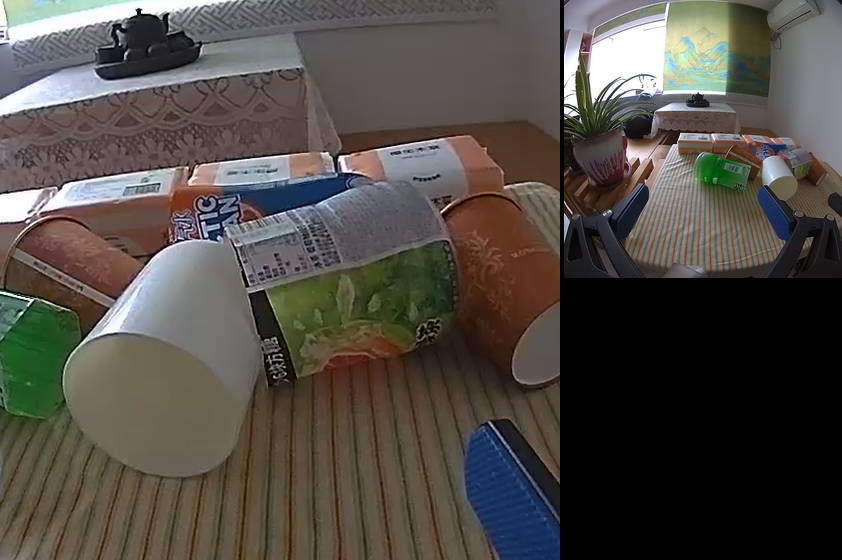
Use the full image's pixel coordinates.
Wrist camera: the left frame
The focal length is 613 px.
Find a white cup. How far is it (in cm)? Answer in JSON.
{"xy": [166, 362], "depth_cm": 22.3}
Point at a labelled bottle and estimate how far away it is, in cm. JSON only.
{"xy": [352, 293], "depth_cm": 26.1}
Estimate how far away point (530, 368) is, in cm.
25.2
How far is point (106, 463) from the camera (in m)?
0.26
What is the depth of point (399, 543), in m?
0.20
